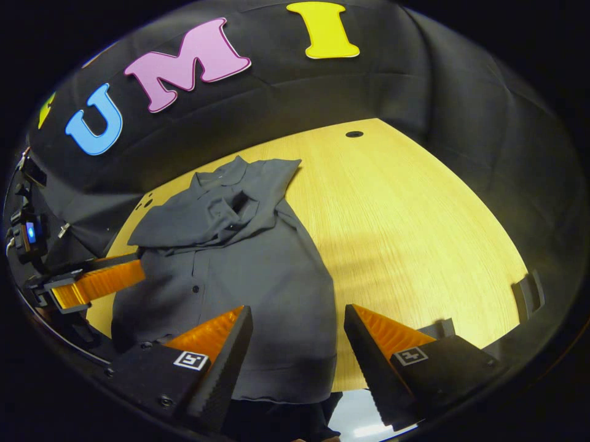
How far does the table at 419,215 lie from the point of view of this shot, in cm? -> ~26.4 cm
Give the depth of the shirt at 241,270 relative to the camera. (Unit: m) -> ~0.299 m
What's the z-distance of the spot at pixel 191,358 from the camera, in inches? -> ~2.3 in
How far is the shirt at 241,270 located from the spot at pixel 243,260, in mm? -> ~21 mm
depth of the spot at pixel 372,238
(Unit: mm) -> ~266 mm
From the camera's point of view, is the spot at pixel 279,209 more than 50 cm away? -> nope
